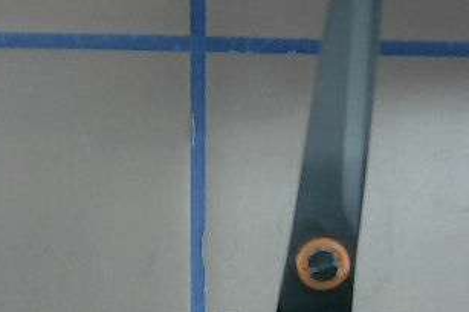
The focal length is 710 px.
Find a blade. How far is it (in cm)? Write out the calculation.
Pixel: (315, 297)
Edge pixels: (311, 104), (371, 110)
Size in the image = √((371 - 311)² + (110 - 104)²) = 60 px
Real size ≈ 1.2 cm
Depth = focal length · real size / size in the image = 710 · 1.2 / 60 = 14.2 cm
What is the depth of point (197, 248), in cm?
47.5
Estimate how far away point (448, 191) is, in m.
0.47
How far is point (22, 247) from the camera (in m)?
0.47
